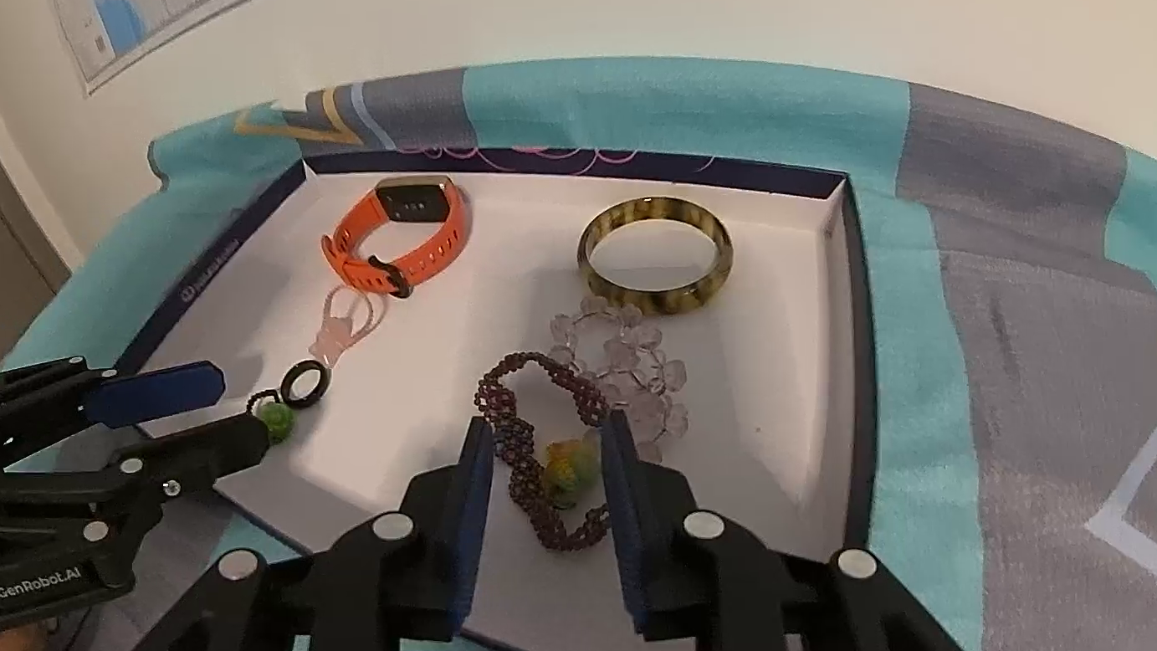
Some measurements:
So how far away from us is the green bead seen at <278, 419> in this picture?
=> About 17.4 centimetres.
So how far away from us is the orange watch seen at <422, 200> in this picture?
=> About 24.1 centimetres.
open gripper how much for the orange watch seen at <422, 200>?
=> About 6.6 centimetres.
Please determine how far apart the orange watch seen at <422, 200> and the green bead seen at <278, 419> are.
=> About 12.3 centimetres.
